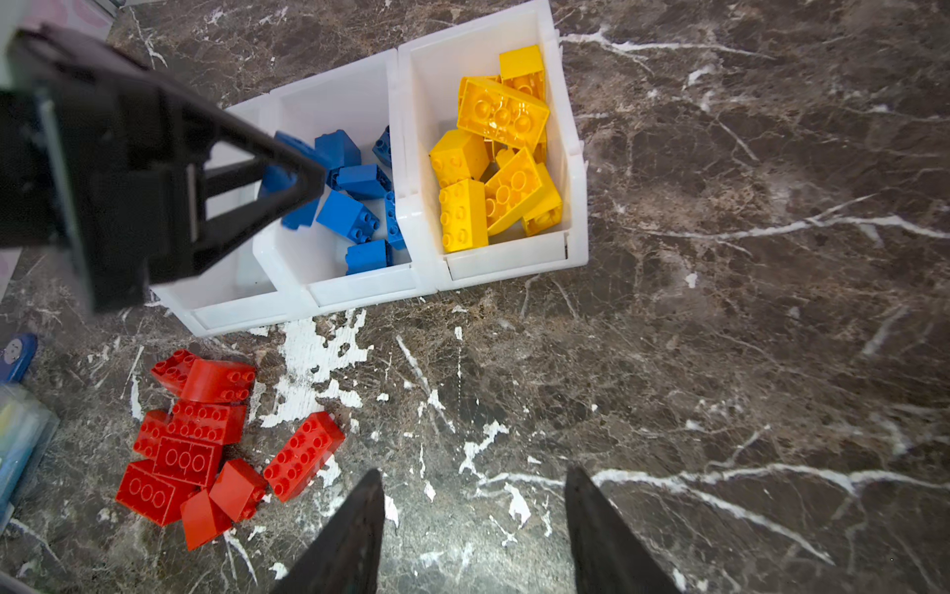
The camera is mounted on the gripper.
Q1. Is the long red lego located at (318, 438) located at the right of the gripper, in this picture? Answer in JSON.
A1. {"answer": false}

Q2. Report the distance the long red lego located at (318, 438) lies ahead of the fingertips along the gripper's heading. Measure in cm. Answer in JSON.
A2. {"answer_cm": 13.4}

